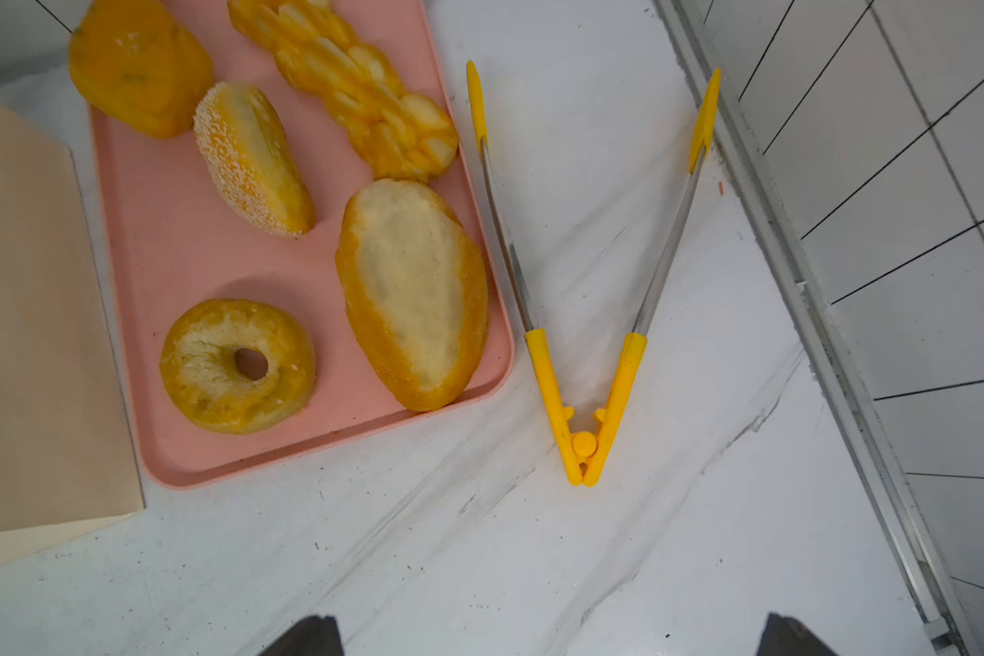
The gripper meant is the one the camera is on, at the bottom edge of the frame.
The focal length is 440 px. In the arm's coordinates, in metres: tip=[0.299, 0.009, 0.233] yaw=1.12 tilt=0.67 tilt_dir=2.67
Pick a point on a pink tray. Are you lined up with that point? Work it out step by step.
Pink tray: at (138, 219)
Where the gripper would land if lowered straight down: (547, 536)
Error right in the image: about -0.313 m
Error up in the image: about 0.216 m
Image right, in the arm's axes = (cos(yaw), sin(yaw)) = (cos(1.12), sin(1.12)) = (0.436, 0.900)
Image up, in the arm's axes = (-sin(yaw), cos(yaw)) = (-0.900, 0.436)
Move = error right * image right + error up * image up = -0.313 * (0.436, 0.900) + 0.216 * (-0.900, 0.436) = (-0.331, -0.188) m
New position = tip + move = (0.299, 0.009) + (-0.331, -0.188) = (-0.032, -0.179) m
Distance to move = sqrt((-0.331)^2 + (-0.188)^2) = 0.381 m
Lined up (within 0.02 m)? 0.381 >= 0.02, so no
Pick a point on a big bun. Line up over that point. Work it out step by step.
Big bun: at (413, 295)
Where the gripper would land if lowered straight down: (547, 536)
Error right in the image: about -0.082 m
Error up in the image: about 0.136 m
Image right, in the arm's axes = (cos(yaw), sin(yaw)) = (cos(1.12), sin(1.12)) = (0.436, 0.900)
Image up, in the arm's axes = (-sin(yaw), cos(yaw)) = (-0.900, 0.436)
Move = error right * image right + error up * image up = -0.082 * (0.436, 0.900) + 0.136 * (-0.900, 0.436) = (-0.158, -0.015) m
New position = tip + move = (0.299, 0.009) + (-0.158, -0.015) = (0.141, -0.006) m
Distance to move = sqrt((-0.158)^2 + (-0.015)^2) = 0.159 m
Lined up before the move (within 0.02 m)? 0.159 >= 0.02, so no
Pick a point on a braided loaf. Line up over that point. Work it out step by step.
Braided loaf: at (357, 96)
Where the gripper would land if lowered straight down: (547, 536)
Error right in the image: about -0.142 m
Error up in the image: about 0.294 m
Image right, in the arm's axes = (cos(yaw), sin(yaw)) = (cos(1.12), sin(1.12)) = (0.436, 0.900)
Image up, in the arm's axes = (-sin(yaw), cos(yaw)) = (-0.900, 0.436)
Move = error right * image right + error up * image up = -0.142 * (0.436, 0.900) + 0.294 * (-0.900, 0.436) = (-0.327, 0.000) m
New position = tip + move = (0.299, 0.009) + (-0.327, 0.000) = (-0.028, 0.009) m
Distance to move = sqrt((-0.327)^2 + 0.000^2) = 0.327 m
Lined up before the move (within 0.02 m)? 0.327 >= 0.02, so no
